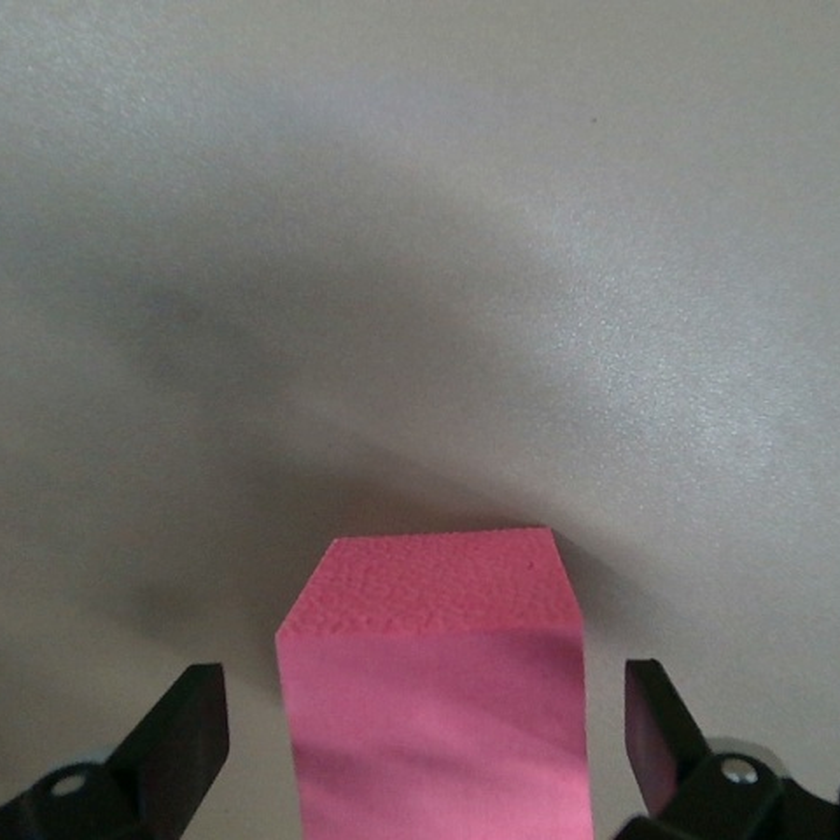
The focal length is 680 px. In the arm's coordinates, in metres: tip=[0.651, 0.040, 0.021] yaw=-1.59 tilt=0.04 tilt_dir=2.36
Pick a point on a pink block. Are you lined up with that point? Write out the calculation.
Pink block: at (429, 651)
Spot straight below the gripper: (426, 669)
Error right in the picture ≈ 0.005 m
Error up in the picture ≈ 0.022 m
Picture right, in the arm's axes = (cos(yaw), sin(yaw)) = (cos(-1.59), sin(-1.59)) = (-0.019, -1.000)
Picture up, in the arm's axes = (-sin(yaw), cos(yaw)) = (1.000, -0.019)
Move = error right * picture right + error up * picture up = 0.005 * (-0.019, -1.000) + 0.022 * (1.000, -0.019) = (0.022, -0.005) m
Target = tip + move = (0.651, 0.040) + (0.022, -0.005) = (0.673, 0.035) m
Length of the move = sqrt(0.022^2 + (-0.005)^2) = 0.023 m
Lined up (within 0.02 m)? 0.023 >= 0.02, so no
